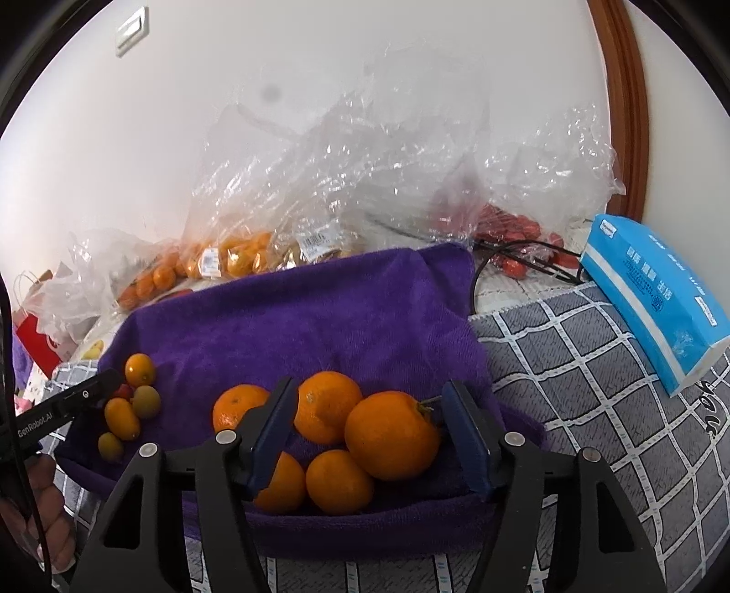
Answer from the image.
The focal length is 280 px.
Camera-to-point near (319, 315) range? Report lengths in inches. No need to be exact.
9 inches
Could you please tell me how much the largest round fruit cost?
Sorry, the photo can't tell me.
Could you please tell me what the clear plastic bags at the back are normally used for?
They are normally used for holding or carrying items such as food.
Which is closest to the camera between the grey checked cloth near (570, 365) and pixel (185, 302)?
the grey checked cloth near (570, 365)
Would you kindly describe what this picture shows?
A gripper's dark jaws are positioned over a purple fabric-covered holder of orange and smaller fruits on a grey checked cloth, with plastic bags of produce and a blue packet behind.
